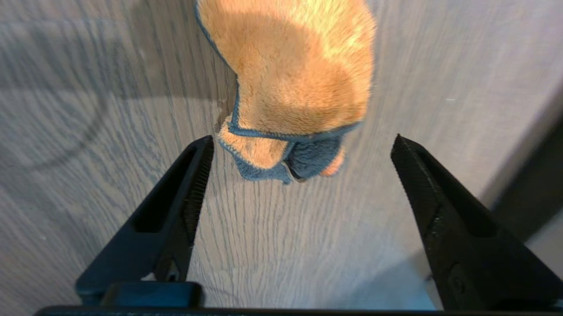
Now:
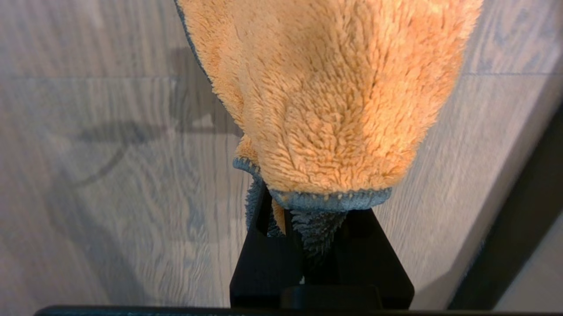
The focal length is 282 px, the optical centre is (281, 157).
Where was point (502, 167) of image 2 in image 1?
[535, 118]
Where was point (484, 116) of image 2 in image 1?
[527, 55]
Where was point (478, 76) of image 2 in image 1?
out of view
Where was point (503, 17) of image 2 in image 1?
out of view
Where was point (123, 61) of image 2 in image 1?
out of view
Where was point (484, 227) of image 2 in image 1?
[501, 184]
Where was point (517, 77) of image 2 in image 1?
out of view
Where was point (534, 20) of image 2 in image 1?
out of view
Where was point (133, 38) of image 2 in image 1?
out of view
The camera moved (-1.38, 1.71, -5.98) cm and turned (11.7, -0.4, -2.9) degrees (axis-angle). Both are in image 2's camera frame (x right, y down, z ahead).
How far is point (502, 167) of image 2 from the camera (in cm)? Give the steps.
In image 1: (535, 118)
Lens distortion: too large to triangulate
Estimated depth: about 32.0 cm
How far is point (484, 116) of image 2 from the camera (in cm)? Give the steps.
In image 1: (527, 55)
Lens distortion: too large to triangulate
Estimated depth: about 28.0 cm
